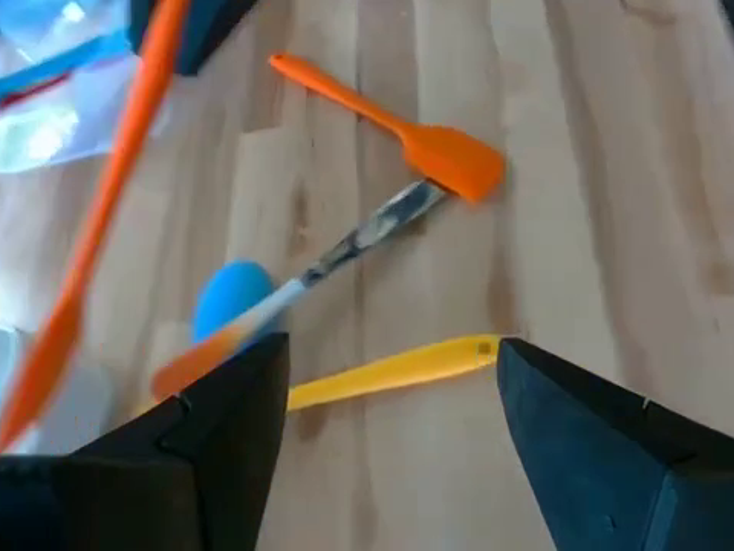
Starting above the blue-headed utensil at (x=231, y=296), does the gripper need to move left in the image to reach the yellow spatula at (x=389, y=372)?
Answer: no
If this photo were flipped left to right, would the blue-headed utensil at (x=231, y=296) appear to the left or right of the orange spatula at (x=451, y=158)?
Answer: right
